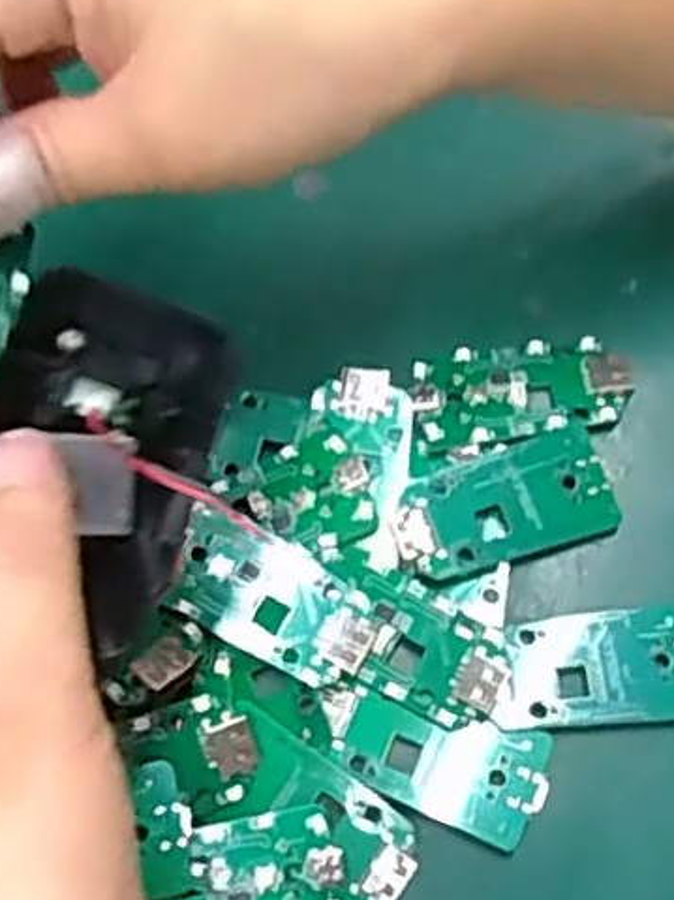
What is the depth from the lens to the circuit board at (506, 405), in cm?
33.4
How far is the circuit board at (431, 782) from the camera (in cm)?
29.9
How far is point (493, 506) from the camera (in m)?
0.314
